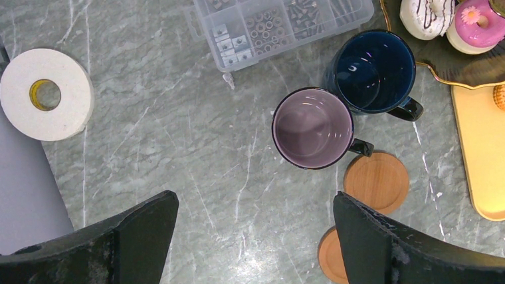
> If I exchange the positions of the white tape roll and the pink donut, which way does the white tape roll travel in this photo, left or right?
Right.
> Sorting the image centre and the white tape roll by x descending, which comes first, the object or the centre?
The centre.
> Which side should I shove the navy mug from, left or right, so it slides out of the frame across the more distant side edge?
Right.
> Which half of the picture (right or left) would you mask so that the part of the yellow tray at pixel column 503, row 136 disappears?
Right.
> If the pink donut were pushed directly toward the centre of the photo, which way would it move in the image, right or left?
Left.
> If the left and right halves of the photo were swapped, would the navy mug end up in the right half?
No.
